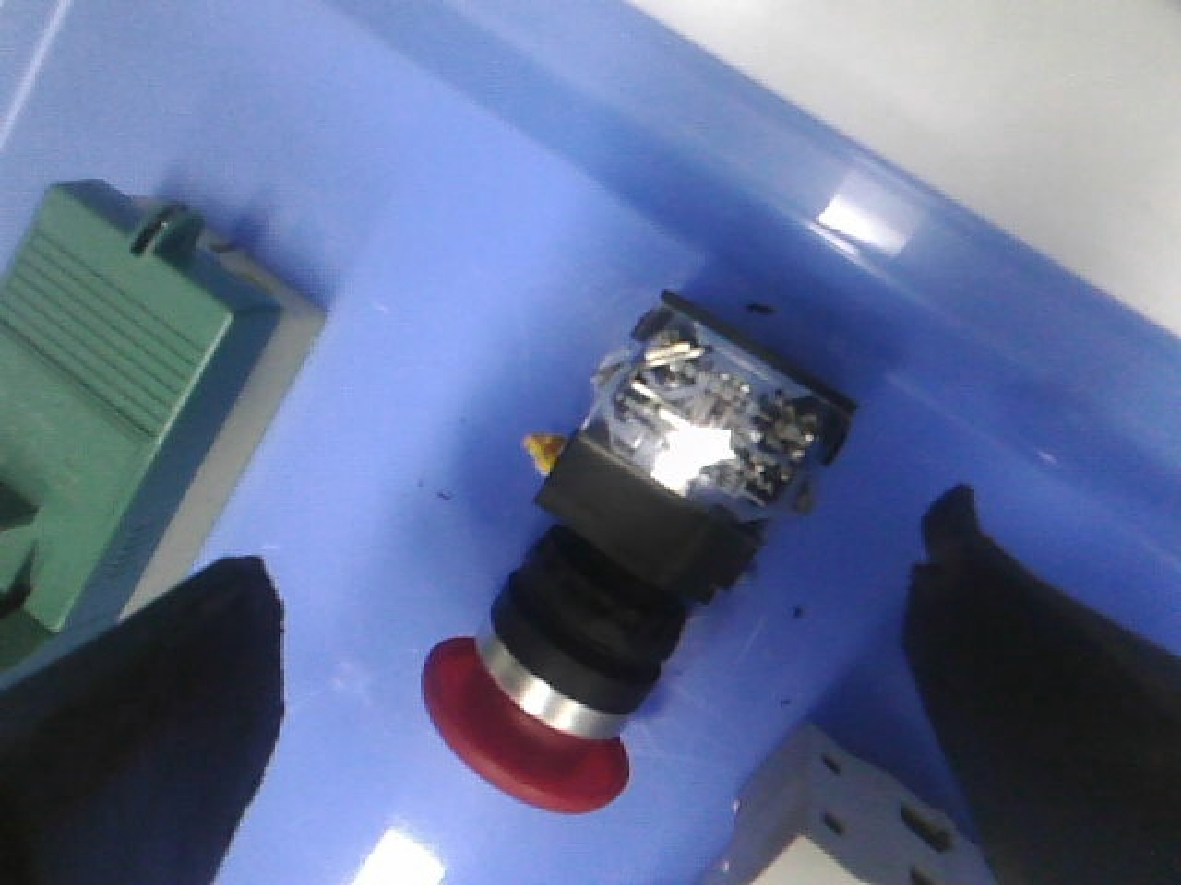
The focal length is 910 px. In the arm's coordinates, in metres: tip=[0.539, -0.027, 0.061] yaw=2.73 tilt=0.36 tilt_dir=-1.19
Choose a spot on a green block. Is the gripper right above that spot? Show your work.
Green block: pixel (133, 340)
Going straight down, the gripper lands at: (616, 621)
Error right in the picture ≈ -0.076 m
Error up in the picture ≈ 0.038 m
Picture right, in the arm's axes = (cos(yaw), sin(yaw)) = (cos(2.73), sin(2.73)) = (-0.916, 0.400)
Picture up, in the arm's axes = (-sin(yaw), cos(yaw)) = (-0.400, -0.916)
Move = error right · picture right + error up · picture up = -0.076 · (-0.916, 0.400) + 0.038 · (-0.400, -0.916) = (0.054, -0.065) m
Target = tip + move = (0.539, -0.027) + (0.054, -0.065) = (0.593, -0.092) m
Length of the move = √(0.054² + (-0.065)²) = 0.085 m
Lined up (within 0.02 m)? 0.085 ≥ 0.02, so no
